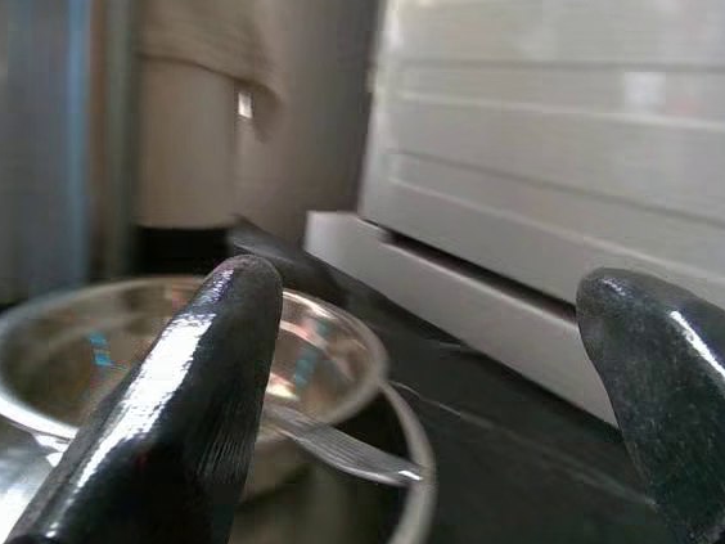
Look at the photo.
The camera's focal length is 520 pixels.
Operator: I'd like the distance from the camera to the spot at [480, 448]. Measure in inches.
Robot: around 10 in
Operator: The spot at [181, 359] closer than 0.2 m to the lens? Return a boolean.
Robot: true
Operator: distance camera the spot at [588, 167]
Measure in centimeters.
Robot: around 35 cm
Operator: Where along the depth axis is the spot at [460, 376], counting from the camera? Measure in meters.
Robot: around 0.34 m
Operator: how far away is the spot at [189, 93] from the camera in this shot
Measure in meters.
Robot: around 0.43 m
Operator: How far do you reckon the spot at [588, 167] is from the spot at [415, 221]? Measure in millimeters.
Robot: around 181 mm
